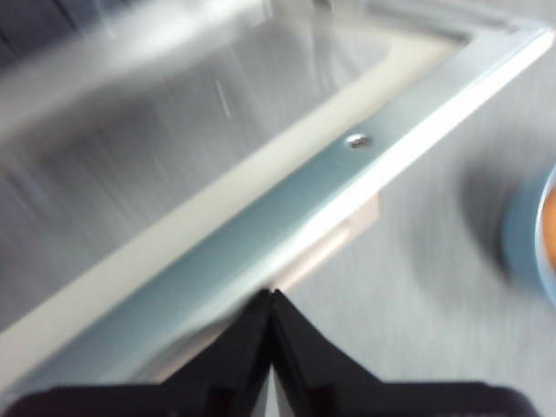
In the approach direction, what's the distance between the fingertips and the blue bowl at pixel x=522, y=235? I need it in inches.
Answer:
It's 6.8 inches.
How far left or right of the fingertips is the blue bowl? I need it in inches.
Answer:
Approximately 7.1 inches to the right.
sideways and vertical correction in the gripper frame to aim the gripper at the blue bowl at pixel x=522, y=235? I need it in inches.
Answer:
Go 7.1 inches to the right and 1.7 inches down.
